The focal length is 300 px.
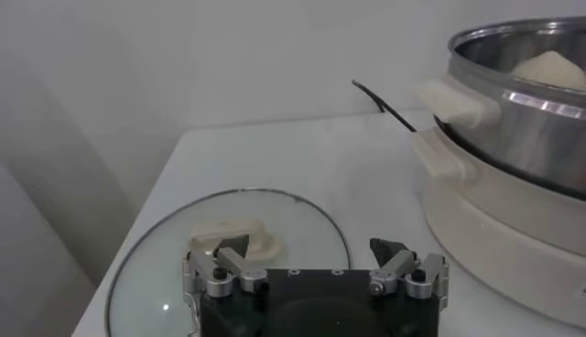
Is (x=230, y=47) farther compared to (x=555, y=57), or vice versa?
(x=230, y=47)

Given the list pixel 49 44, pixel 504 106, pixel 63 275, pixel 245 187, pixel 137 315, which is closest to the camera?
pixel 504 106

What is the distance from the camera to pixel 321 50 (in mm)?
606

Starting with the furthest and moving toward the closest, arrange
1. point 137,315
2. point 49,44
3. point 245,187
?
point 49,44 > point 245,187 > point 137,315

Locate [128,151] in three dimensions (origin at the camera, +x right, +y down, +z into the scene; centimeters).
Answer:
(-38.5, -4.2, 69.5)

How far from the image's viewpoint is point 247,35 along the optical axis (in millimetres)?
579

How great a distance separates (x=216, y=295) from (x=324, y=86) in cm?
56.4

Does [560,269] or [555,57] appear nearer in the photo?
[560,269]

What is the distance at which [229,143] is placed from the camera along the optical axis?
2.030 feet

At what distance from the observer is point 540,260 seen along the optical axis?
10.68 inches

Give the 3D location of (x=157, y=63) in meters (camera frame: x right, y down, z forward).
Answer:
(-0.272, -0.211, 0.596)

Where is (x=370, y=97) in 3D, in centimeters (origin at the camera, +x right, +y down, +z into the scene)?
(16.9, -16.1, 67.1)

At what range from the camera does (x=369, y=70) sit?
2.085 ft

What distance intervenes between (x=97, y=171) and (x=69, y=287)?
26.4 cm

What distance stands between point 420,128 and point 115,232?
82.8cm

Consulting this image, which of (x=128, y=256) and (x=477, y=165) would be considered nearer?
(x=477, y=165)

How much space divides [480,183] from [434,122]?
1.297 ft

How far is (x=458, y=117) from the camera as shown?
0.254 m

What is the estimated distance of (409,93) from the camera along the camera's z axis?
673 millimetres

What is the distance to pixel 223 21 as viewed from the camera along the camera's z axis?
0.563 metres

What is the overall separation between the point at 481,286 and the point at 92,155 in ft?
2.573

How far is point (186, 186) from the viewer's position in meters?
0.513

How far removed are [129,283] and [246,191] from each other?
20.1 centimetres
